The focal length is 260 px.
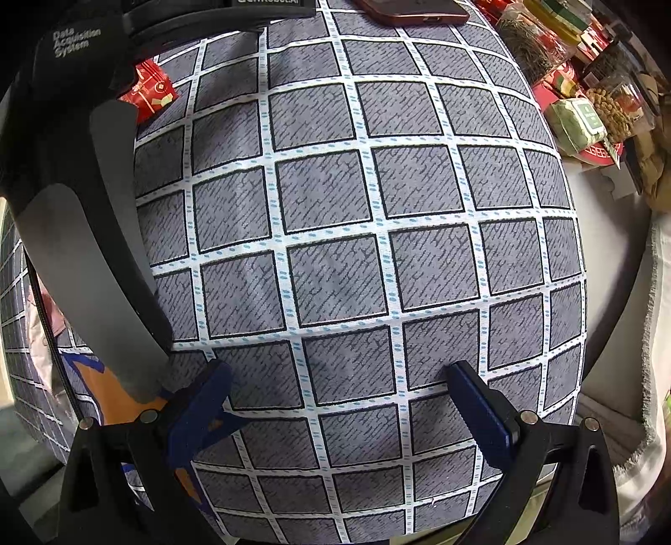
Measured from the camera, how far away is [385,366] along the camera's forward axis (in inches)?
22.49

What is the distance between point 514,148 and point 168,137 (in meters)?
0.984

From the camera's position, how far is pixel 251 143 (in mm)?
531

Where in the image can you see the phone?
(415, 10)

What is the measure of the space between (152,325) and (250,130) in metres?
0.532

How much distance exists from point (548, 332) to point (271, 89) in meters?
1.033

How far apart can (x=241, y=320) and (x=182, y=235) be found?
267 millimetres

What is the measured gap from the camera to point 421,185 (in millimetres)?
535

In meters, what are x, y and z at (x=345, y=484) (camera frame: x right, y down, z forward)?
(0.026, 0.589, 0.605)

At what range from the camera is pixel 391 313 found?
21.98 inches

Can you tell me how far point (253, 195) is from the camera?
0.543 m

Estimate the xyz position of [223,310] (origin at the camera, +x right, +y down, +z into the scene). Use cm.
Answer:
(-26.5, 5.2, 56.4)

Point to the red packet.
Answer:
[146,91]

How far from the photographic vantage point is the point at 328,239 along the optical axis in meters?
0.550

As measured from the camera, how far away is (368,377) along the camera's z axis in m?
0.574

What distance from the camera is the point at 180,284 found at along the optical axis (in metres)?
0.561
